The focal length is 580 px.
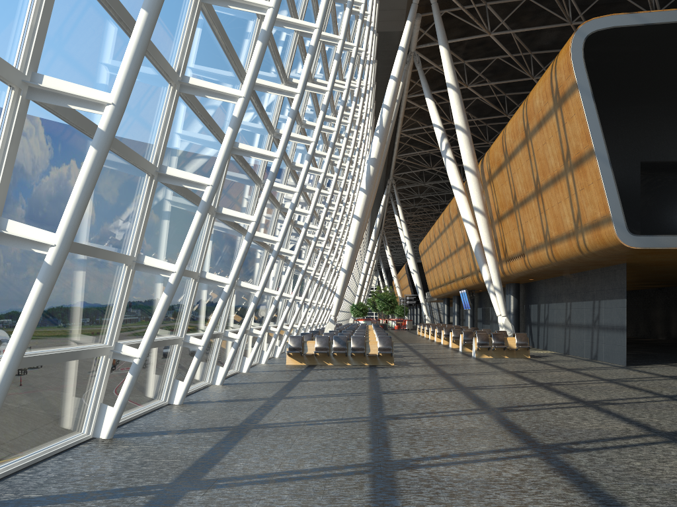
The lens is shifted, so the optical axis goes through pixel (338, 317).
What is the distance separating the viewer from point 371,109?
93.3 ft

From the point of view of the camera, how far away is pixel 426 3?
93.9 feet

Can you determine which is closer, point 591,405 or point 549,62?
point 591,405

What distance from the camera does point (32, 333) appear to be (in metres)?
4.38

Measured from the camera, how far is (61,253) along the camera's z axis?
4328 mm

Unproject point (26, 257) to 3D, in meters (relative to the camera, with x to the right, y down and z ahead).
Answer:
(-2.69, -0.51, 5.03)

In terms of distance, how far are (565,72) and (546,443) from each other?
35.0 feet

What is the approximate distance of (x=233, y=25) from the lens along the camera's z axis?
28.2 feet

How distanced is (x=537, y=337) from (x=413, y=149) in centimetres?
3316

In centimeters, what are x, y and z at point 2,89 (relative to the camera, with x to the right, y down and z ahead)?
(-244, -165, 424)

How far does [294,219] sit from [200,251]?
834cm

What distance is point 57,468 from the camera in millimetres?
5712

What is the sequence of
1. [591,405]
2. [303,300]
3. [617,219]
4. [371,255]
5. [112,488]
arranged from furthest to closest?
[371,255] > [303,300] > [617,219] > [591,405] > [112,488]

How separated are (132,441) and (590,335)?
17.0 m

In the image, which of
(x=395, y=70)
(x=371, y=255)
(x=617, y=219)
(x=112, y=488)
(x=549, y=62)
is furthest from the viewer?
(x=371, y=255)

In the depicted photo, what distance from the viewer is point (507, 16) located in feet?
94.2

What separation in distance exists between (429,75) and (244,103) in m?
34.0

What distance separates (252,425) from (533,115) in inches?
522

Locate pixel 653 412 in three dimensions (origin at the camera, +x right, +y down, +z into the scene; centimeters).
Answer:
(487, 148, 902)

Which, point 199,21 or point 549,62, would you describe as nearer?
point 199,21

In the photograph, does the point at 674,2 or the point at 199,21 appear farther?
the point at 674,2

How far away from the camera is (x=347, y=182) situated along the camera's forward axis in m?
25.9

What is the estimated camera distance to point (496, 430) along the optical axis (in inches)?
298
